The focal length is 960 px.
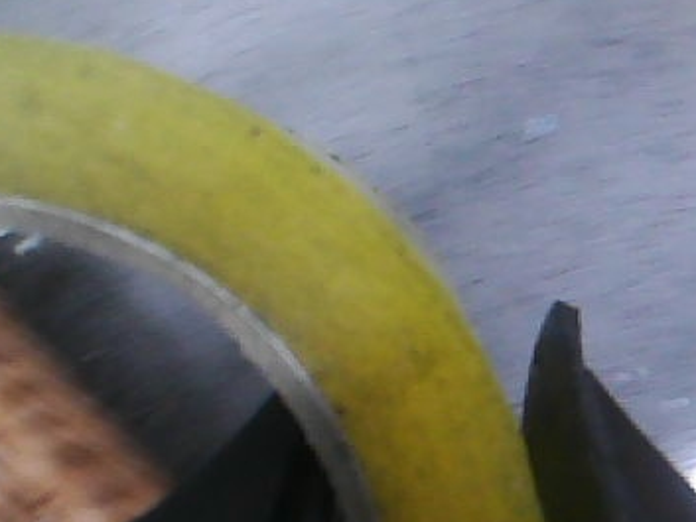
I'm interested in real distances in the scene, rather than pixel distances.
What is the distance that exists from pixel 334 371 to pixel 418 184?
0.682 feet

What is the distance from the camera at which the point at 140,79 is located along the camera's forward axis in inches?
3.57

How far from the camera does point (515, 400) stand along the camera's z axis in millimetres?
275

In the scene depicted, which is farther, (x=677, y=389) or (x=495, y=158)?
(x=495, y=158)

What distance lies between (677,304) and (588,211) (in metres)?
0.038

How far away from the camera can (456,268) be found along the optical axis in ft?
0.947

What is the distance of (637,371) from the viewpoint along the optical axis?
274 mm

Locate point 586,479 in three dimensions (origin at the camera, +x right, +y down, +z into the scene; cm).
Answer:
(2.3, 2.1, 9.1)

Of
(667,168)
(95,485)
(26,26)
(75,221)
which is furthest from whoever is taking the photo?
(26,26)

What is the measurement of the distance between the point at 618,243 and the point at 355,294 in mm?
206

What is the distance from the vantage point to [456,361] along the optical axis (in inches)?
3.66

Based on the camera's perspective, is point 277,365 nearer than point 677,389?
Yes

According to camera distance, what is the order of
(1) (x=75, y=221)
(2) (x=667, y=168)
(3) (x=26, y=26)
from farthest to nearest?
(3) (x=26, y=26), (2) (x=667, y=168), (1) (x=75, y=221)

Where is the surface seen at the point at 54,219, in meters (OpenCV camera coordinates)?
(-0.026, -0.004, 0.089)

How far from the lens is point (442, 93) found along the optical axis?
29.9 centimetres

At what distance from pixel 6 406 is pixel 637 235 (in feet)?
0.588

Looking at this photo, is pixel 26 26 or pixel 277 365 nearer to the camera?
pixel 277 365

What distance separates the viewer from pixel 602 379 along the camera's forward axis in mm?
275

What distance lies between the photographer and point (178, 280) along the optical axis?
9.0cm

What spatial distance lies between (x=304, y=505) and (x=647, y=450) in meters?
0.034

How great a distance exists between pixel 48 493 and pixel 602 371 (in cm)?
15.2

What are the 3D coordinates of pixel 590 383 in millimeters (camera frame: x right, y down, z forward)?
(27, 14, 106)

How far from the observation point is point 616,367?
0.275 meters
